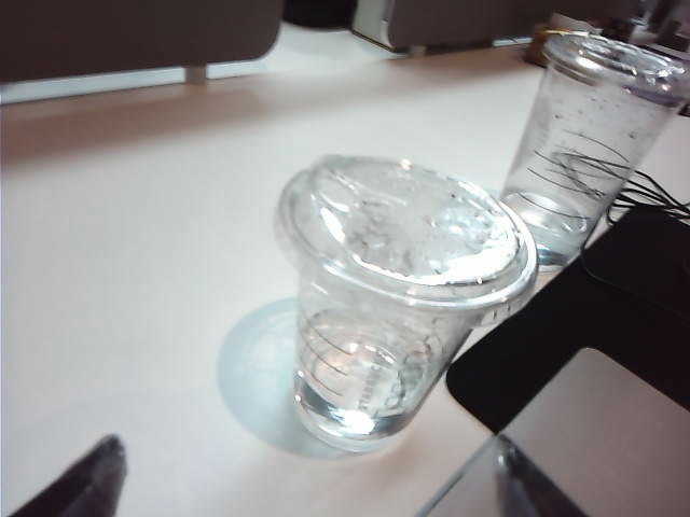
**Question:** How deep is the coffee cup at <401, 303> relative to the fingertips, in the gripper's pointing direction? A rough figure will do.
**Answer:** 6 cm

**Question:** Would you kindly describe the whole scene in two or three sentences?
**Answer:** Two clear, lidded plastic cups stand on a pale tabletop, one close to the camera and the other farther back on the right. Near them on the right are a flat black item, a smooth grey surface and some thin dark cables. Dark panels run along the back of the table, and the blurry tips of the gripper show at the bottom of the view.

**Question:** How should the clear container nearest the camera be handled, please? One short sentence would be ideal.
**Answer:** Grip its sides gently and keep it upright, as it looks like thin, flexible plastic.

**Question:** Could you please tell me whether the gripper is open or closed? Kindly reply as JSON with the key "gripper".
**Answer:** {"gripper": "open"}

